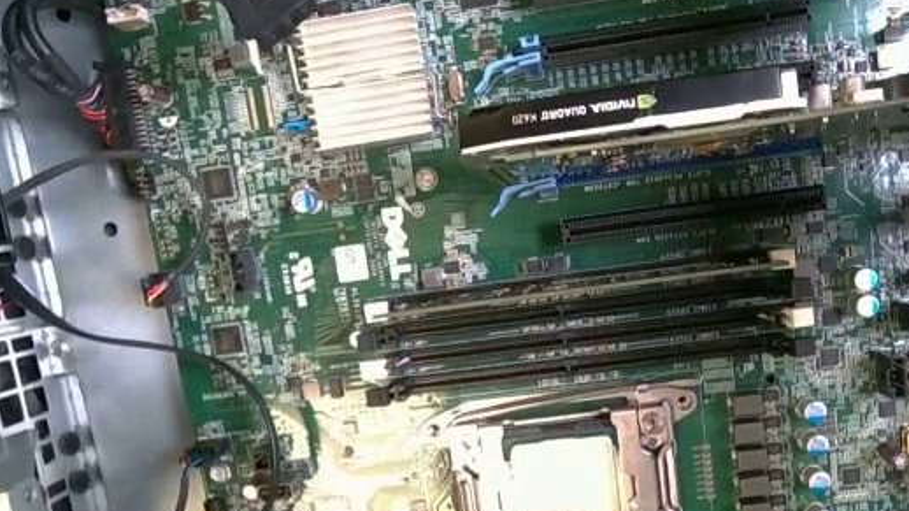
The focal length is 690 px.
From the camera's view, to reach the black graphics card, which way must the finned heat sink located at column 360, row 72 travel horizontally?
Right.
With the cpu as the goal, is the required motion of the finned heat sink located at column 360, row 72 to the left or to the right in the image?
Right.
The cpu is where the black graphics card needs to go. Does it have to move closer to the camera or farther from the camera?
Farther.
Should the cpu go down or up in the frame in order to reach the finned heat sink located at column 360, row 72?
Up.
Is the measured width of the finned heat sink located at column 360, row 72 below 2 centimetres? Write 1 for yes and 0 for no.
0
In the image, does the cpu appear up or down from the black graphics card?
Down.
